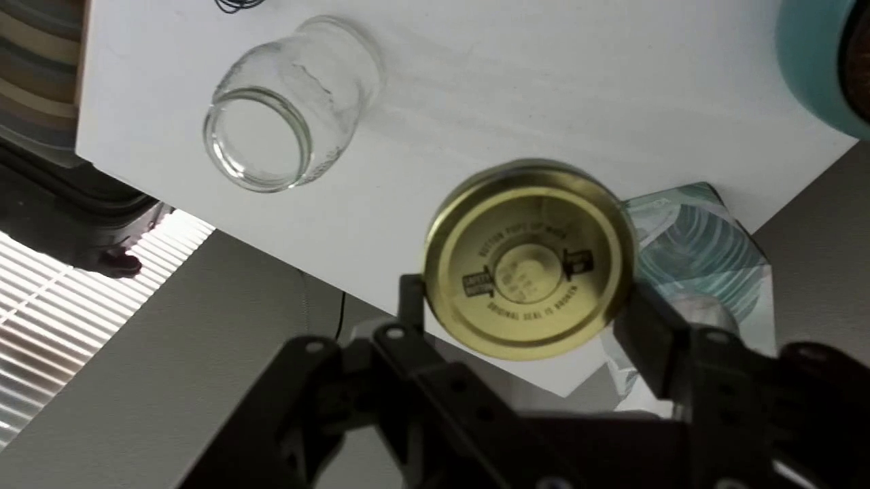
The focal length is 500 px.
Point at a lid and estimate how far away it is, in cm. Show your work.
Pixel: (530, 243)
Edges: (425, 250), (633, 269)
Apparent size = √((633 - 425)² + (269 - 250)²) = 209 px
Real size ≈ 6.3 cm
Depth = focal length · real size / apparent size = 500 · 6.3 / 209 = 15.1 cm
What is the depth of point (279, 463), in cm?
8.1
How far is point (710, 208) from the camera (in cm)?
38.5
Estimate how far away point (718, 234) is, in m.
0.356
